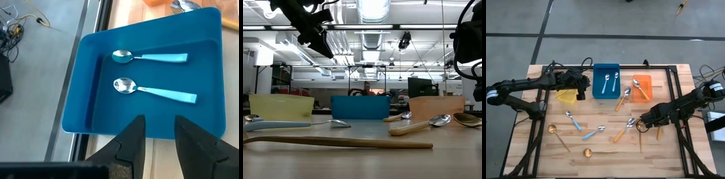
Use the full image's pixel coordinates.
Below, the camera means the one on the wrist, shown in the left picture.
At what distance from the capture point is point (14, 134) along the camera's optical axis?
193.8cm

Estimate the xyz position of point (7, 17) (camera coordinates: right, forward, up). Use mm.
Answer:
(-1559, 2850, 1009)

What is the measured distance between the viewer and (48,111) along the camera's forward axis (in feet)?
5.868

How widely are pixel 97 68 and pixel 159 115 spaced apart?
170mm

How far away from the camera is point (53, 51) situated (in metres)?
2.046

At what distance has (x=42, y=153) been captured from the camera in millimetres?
1657

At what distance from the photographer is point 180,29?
0.301 metres

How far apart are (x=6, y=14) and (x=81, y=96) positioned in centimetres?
314.6

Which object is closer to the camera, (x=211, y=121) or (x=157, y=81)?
(x=211, y=121)

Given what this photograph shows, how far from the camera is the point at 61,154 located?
60.87 inches

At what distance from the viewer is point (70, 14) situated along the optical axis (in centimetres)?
211.7

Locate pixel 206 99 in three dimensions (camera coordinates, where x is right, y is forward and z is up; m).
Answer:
(0.134, 0.278, -0.015)

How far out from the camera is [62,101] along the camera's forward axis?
1.735 metres

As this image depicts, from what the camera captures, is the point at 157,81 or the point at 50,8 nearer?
the point at 157,81

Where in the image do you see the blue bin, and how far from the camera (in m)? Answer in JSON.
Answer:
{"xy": [211, 109], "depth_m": 0.270}

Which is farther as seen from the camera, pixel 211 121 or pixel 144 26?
pixel 144 26

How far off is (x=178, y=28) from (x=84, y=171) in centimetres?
30.5

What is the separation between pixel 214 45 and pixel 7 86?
2.304 m
